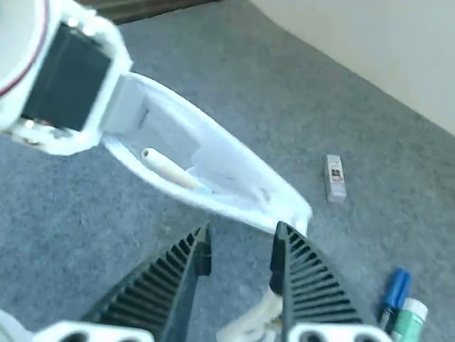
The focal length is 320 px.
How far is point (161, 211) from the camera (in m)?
0.334
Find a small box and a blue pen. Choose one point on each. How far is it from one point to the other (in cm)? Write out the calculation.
Small box: at (333, 178), depth ≈ 35.9 cm
Blue pen: at (394, 288), depth ≈ 29.4 cm
Gap in the image plane ≈ 10.4 cm
Depth gap = 35.9 − 29.4 = 6.5 cm
Distance = √(gap in the image plane² + depth gap²) = √(10.4² + 6.5²) = 12.3 cm
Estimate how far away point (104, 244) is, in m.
0.309
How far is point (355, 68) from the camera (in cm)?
53.5
